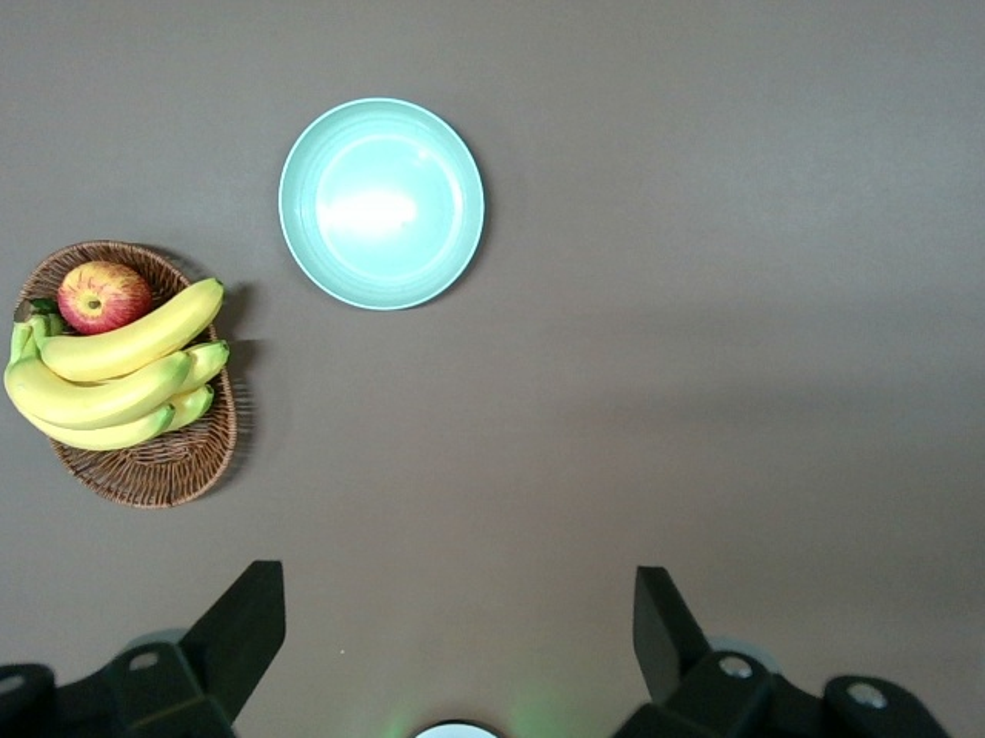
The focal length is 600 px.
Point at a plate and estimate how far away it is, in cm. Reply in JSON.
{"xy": [380, 185], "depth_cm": 58.7}
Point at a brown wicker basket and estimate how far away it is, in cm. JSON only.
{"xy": [170, 469], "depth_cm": 64.4}
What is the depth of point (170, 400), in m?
0.578
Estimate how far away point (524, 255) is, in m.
0.605
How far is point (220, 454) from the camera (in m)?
0.623
